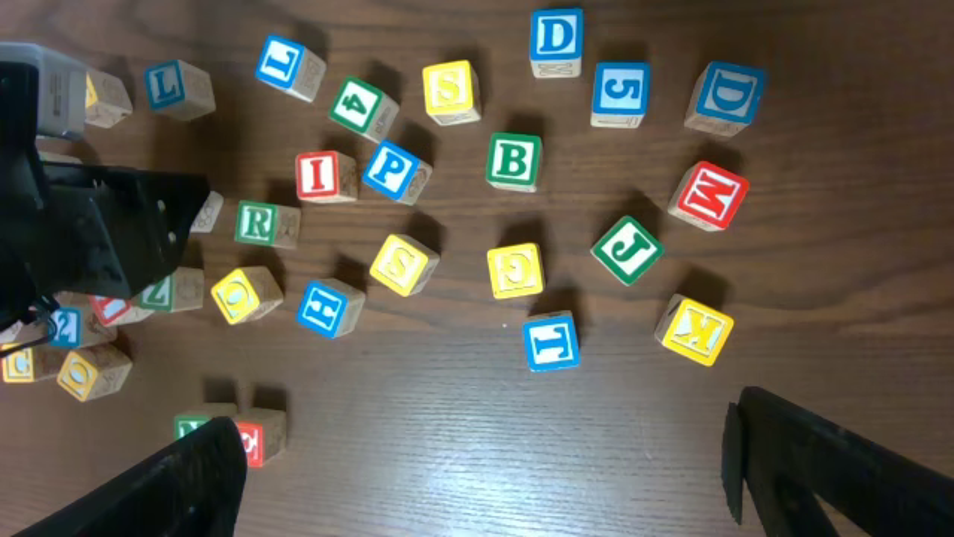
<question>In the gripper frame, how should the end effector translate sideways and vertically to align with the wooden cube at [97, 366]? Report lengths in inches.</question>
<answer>You'd move 11.2 in to the left and 5.8 in down.</answer>
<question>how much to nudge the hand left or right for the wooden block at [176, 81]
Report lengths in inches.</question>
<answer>It comes to 8.3 in to the left.</answer>
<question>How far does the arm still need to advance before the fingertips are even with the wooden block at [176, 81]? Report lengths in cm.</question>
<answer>It's 28.7 cm.</answer>
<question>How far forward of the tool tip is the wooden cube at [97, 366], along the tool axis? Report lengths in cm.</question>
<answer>Around 22.4 cm forward.</answer>
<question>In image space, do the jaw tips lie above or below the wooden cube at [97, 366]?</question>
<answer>In the shot, the jaw tips are below the wooden cube at [97, 366].</answer>
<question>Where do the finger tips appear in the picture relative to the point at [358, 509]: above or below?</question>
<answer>The finger tips appear above the point at [358, 509] in the picture.</answer>
